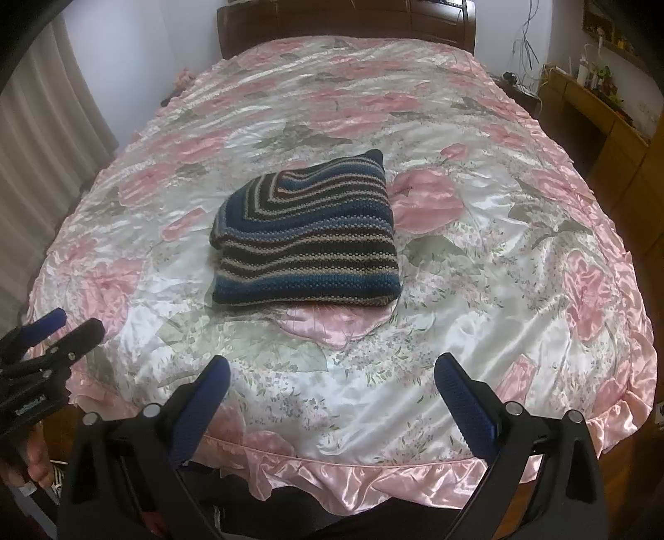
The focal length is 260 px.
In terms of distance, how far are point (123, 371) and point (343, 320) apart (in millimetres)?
374

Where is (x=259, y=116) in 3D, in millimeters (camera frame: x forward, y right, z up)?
(680, -234, 543)

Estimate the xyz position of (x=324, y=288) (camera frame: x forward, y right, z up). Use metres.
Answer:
(0.310, -0.009, -0.006)

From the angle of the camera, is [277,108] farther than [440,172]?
Yes

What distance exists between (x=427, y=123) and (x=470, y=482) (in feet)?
2.506

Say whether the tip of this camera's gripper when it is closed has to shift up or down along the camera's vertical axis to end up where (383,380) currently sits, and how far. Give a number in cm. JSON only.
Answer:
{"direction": "down", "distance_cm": 7.8}

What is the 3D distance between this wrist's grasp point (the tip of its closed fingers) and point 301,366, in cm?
18.4

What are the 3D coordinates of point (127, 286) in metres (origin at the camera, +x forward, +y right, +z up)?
(0.368, -0.384, -0.006)

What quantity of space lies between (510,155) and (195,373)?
2.598 feet

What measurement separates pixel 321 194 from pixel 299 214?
45 millimetres

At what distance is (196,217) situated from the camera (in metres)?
0.452

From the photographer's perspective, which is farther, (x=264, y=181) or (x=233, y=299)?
(x=264, y=181)

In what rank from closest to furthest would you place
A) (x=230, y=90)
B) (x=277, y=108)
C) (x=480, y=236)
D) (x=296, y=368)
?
(x=296, y=368) → (x=480, y=236) → (x=277, y=108) → (x=230, y=90)

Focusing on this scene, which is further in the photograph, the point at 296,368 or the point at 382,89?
the point at 382,89

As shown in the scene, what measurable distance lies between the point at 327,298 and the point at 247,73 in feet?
4.289

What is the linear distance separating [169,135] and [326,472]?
3.556 feet

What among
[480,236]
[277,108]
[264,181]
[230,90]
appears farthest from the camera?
[230,90]

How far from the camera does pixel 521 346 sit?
263mm

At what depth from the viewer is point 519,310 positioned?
28.6 cm

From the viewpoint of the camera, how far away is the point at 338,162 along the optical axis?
1.303ft

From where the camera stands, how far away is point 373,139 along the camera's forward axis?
0.552 meters

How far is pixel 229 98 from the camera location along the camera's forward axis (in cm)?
79.8

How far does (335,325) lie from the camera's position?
1.046 feet

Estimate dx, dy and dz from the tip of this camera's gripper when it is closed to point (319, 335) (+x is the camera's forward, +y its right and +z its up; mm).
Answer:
(184, -16, -28)

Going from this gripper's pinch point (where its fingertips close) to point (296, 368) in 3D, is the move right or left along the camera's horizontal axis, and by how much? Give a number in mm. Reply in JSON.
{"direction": "left", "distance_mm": 43}

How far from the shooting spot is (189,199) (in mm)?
488

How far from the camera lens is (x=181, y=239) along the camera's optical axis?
42.0cm
